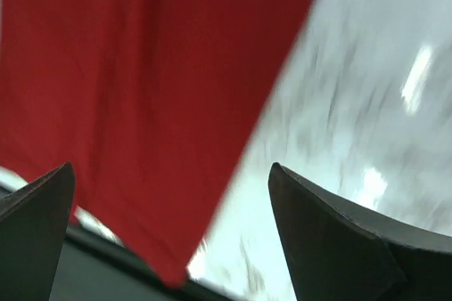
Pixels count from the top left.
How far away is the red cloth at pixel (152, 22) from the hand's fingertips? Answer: The red cloth is 4.6 inches away.
